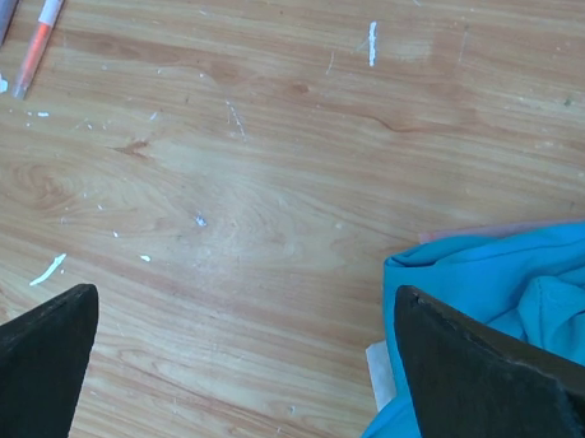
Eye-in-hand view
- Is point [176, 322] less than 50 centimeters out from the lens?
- Yes.
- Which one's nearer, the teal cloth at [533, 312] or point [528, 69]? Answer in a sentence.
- Looking at the teal cloth at [533, 312] and point [528, 69], the camera sits closer to the teal cloth at [533, 312].
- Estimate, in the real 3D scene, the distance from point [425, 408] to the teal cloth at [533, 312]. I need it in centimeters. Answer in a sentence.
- The distance from point [425, 408] to the teal cloth at [533, 312] is 13 centimeters.
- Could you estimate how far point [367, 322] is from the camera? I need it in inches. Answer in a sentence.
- The camera is separated from point [367, 322] by 11 inches.
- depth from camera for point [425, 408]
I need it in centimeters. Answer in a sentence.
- Looking through the camera, point [425, 408] is about 13 centimeters away.
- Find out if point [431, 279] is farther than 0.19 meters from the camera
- Yes.
